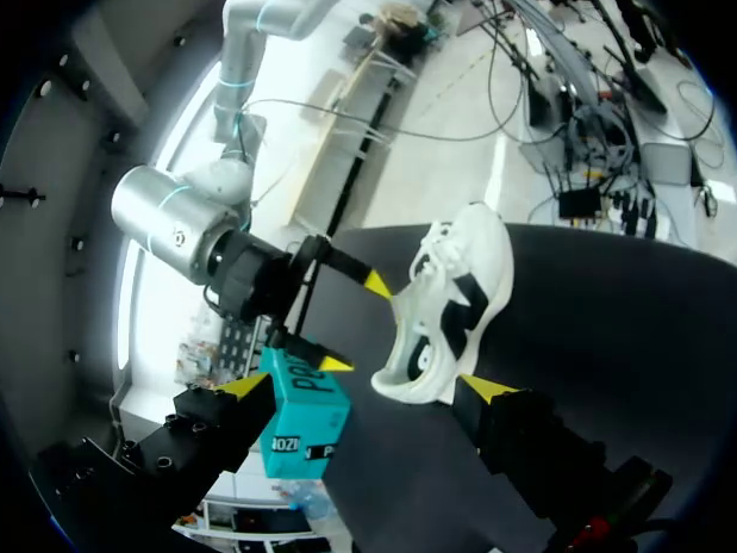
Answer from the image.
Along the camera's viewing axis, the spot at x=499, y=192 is 48.3 in out.
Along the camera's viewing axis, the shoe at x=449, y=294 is 11.1 in out.
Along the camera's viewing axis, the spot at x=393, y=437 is 15.0 in out.
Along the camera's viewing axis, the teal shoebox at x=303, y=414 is 18.3 in out.
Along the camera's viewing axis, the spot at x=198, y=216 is 8.3 in out.
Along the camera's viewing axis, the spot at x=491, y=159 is 53.3 in out.
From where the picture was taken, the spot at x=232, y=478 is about 75.6 in away.
